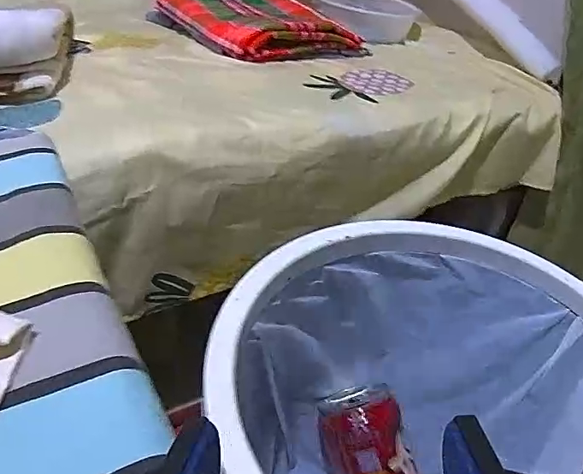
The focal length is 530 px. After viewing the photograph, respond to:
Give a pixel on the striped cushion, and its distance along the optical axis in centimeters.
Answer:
(0, 453), 16.0 centimeters

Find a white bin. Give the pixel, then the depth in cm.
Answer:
(248,281), 24.7 cm

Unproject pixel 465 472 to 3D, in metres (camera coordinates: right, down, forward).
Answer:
(0.033, 0.044, 0.089)

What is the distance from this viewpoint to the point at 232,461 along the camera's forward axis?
0.168m

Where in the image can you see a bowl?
[368,12]

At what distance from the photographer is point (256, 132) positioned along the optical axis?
58.1 cm

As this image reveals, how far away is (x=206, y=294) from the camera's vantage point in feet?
2.021

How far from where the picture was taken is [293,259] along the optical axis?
0.872 ft

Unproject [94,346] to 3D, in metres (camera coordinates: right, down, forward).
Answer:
(-0.084, 0.044, 0.209)

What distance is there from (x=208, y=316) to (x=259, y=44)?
404 millimetres

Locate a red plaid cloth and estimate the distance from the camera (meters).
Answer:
(255, 19), 0.821 meters

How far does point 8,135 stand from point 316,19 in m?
0.670

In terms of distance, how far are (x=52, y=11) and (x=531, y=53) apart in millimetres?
828

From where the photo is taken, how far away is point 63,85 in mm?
628

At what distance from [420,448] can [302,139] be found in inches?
15.10

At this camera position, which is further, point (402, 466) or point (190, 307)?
point (190, 307)

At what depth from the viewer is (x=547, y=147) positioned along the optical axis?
0.835 metres

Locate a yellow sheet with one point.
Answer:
(255, 136)

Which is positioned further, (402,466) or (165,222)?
(165,222)

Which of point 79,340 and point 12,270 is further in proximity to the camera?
point 12,270

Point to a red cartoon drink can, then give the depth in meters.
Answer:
[372,460], 0.285 meters

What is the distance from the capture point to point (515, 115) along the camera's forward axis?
789 millimetres

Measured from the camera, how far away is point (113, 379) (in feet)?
0.646
